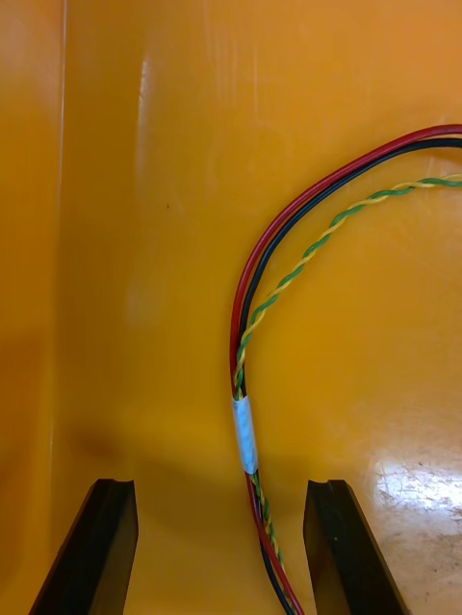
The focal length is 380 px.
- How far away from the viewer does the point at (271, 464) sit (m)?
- Approximately 0.110 m.
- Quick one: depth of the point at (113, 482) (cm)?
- Approximately 9.5 cm.
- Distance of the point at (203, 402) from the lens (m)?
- Approximately 0.106 m.
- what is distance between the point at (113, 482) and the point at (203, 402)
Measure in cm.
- Approximately 3.1 cm.
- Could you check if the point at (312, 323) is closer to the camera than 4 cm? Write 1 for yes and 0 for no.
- 0
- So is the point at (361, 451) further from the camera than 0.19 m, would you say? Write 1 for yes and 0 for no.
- 0
